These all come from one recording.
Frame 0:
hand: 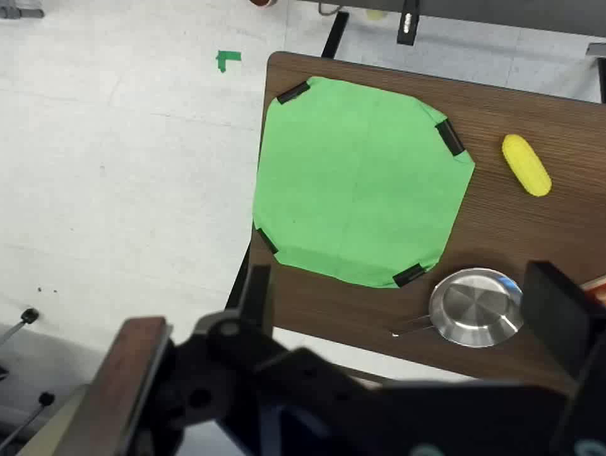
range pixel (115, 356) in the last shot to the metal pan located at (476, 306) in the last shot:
2 feet
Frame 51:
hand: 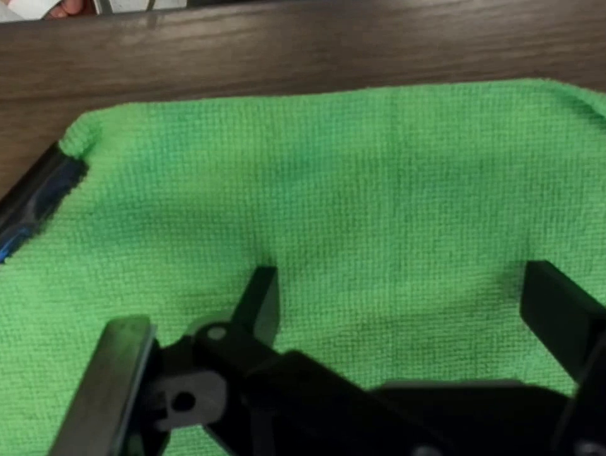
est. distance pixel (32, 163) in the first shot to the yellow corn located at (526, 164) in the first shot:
6 feet
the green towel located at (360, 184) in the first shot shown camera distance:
2 feet
